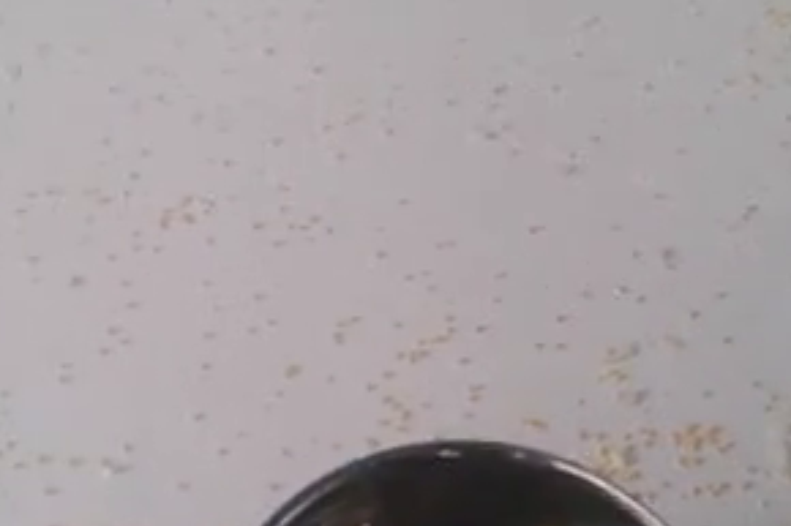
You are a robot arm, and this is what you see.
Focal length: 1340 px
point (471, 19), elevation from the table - 0.0 centimeters
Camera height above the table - 23.7 centimeters
